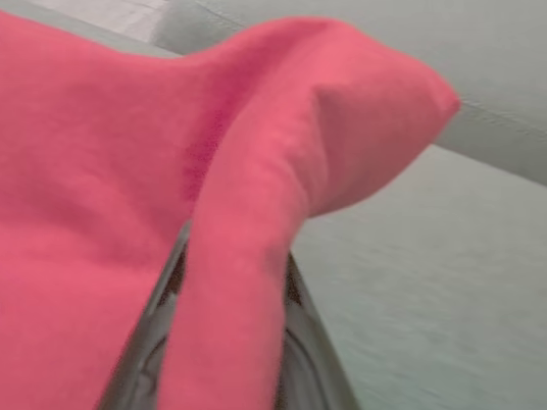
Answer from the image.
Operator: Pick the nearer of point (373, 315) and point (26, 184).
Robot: Point (26, 184) is in front.
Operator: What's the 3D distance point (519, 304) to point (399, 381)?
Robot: 7.4 cm or so.
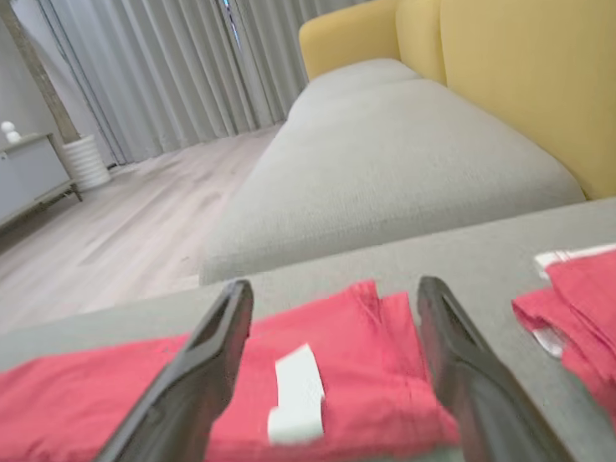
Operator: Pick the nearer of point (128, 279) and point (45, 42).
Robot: Point (128, 279) is in front.
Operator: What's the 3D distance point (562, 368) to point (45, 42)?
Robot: 424.8 cm or so.
